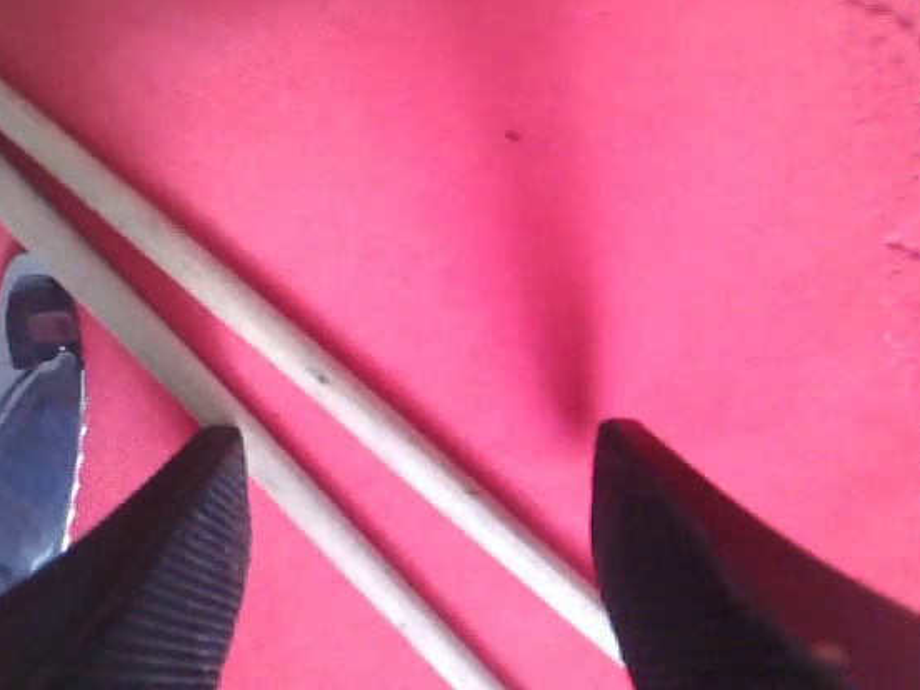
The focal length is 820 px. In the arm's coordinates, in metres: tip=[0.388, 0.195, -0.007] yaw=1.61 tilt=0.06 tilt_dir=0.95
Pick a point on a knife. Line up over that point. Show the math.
Knife: at (14, 507)
Going straight down, the gripper lands at: (415, 453)
Gap right in the image ≈ -0.061 m
Gap up in the image ≈ -0.010 m
Image right, in the arm's axes = (cos(yaw), sin(yaw)) = (cos(1.61), sin(1.61)) = (-0.039, 0.999)
Image up, in the arm's axes = (-sin(yaw), cos(yaw)) = (-0.999, -0.039)
Move = gap right × image right + gap up × image up = -0.061 × (-0.039, 0.999) + (-0.010) × (-0.999, -0.039) = (0.012, -0.061) m
New position = tip + move = (0.388, 0.195) + (0.012, -0.061) = (0.400, 0.134) m
Distance to move = √(0.012² + (-0.061)²) = 0.062 m
Already lined up (within 0.02 m)? 0.062 ≥ 0.02, so no
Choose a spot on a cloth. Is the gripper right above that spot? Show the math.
Cloth: at (572, 157)
Going straight down, the gripper lands at: (415, 453)
Gap right in the image ≈ 0.021 m
Gap up in the image ≈ 0.047 m
Image right, in the arm's axes = (cos(yaw), sin(yaw)) = (cos(1.61), sin(1.61)) = (-0.039, 0.999)
Image up, in the arm's axes = (-sin(yaw), cos(yaw)) = (-0.999, -0.039)
Move = gap right × image right + gap up × image up = 0.021 × (-0.039, 0.999) + 0.047 × (-0.999, -0.039) = (-0.048, 0.019) m
New position = tip + move = (0.388, 0.195) + (-0.048, 0.019) = (0.340, 0.214) m
Distance to move = √((-0.048)² + 0.019²) = 0.052 m
Lined up (within 0.02 m)? 0.052 ≥ 0.02, so no
